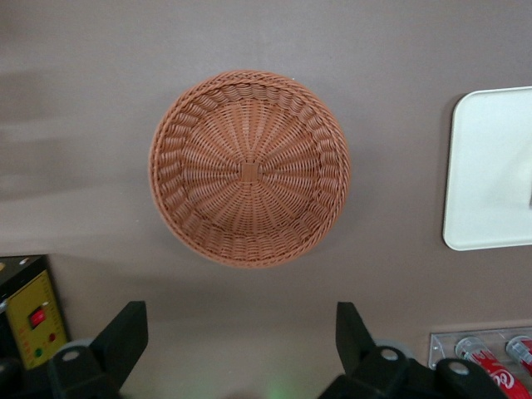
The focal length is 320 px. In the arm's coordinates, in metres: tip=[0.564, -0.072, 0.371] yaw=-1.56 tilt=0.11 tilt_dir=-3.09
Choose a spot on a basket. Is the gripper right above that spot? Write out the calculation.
Basket: at (250, 169)
Where the gripper would land: (257, 175)
Gap right in the image ≈ -0.011 m
Gap up in the image ≈ 0.009 m
Image right, in the arm's axes = (cos(yaw), sin(yaw)) = (cos(-1.56), sin(-1.56)) = (0.011, -1.000)
Image up, in the arm's axes = (-sin(yaw), cos(yaw)) = (1.000, 0.011)
Move = gap right * image right + gap up * image up = -0.011 * (0.011, -1.000) + 0.009 * (1.000, 0.011) = (0.009, 0.011) m
New position = tip + move = (0.564, -0.072) + (0.009, 0.011) = (0.573, -0.061) m
Distance to move = sqrt(0.009^2 + 0.011^2) = 0.014 m
Lined up (within 0.02 m)? 0.014 < 0.02, so yes
